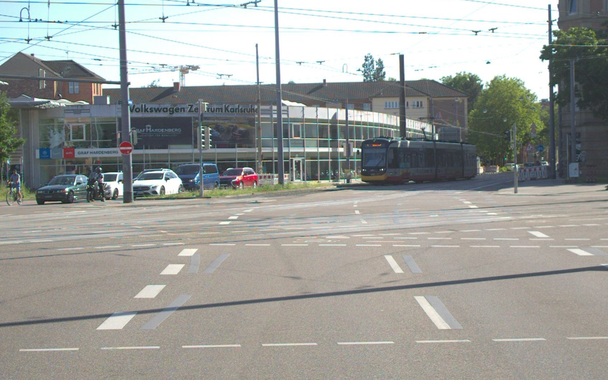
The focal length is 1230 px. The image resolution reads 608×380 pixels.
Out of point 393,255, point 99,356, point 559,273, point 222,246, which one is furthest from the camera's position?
point 222,246

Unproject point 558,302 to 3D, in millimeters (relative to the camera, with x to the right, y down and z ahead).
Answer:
(3003, 1315, 14533)

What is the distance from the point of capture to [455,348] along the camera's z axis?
10.8 m

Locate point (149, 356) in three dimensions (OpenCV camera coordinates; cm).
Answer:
(-130, 140, 1040)

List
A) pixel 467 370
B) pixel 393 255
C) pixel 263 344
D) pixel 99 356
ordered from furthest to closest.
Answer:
pixel 393 255 → pixel 263 344 → pixel 99 356 → pixel 467 370

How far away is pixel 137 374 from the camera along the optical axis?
9.45 metres

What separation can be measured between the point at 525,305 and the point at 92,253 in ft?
30.9

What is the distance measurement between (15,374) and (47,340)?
186 cm

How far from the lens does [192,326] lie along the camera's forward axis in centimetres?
1230

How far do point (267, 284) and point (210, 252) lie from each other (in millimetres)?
4977

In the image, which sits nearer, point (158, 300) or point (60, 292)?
point (158, 300)

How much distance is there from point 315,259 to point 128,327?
313 inches

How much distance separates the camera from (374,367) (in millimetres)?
9790

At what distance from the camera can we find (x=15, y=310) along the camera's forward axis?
13.8 meters

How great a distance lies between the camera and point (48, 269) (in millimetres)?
18450

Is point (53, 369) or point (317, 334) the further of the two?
point (317, 334)

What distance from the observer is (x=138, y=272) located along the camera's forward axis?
18.2 m

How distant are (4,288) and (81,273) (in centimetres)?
210

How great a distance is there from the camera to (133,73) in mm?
54766

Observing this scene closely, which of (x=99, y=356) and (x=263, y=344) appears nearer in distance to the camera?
(x=99, y=356)

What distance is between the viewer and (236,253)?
21.2 metres

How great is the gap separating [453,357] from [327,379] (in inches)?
55.9

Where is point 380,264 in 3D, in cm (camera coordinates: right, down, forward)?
(120, 116, 1943)
